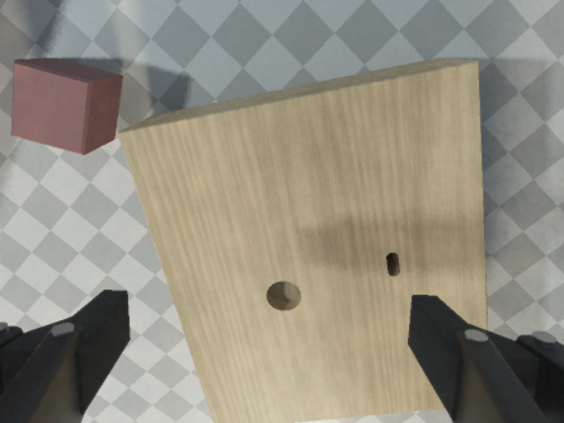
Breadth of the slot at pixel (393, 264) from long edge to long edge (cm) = 0.5
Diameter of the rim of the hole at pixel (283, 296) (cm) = 1.5
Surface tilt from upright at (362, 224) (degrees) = 90
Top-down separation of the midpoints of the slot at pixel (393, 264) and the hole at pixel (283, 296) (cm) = 4.8
